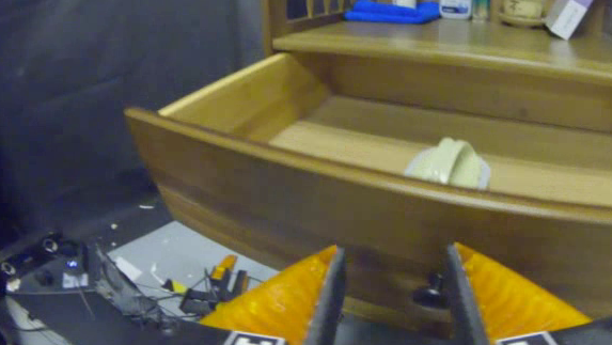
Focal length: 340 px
Depth of the small lidded pot at (x=522, y=5) from the viewer? Roughly is fine. Reply in plain English. -> 16 inches.
Tell me how far into the scene the blue cloth at (x=392, y=10) sits, measured from the camera. Roughly is fine. Reply in plain English. -> It's 19 inches away.
Tell me whether pixel (x=256, y=234) is closer to the camera than the countertop at (x=495, y=50). (Y/N) -> Y.
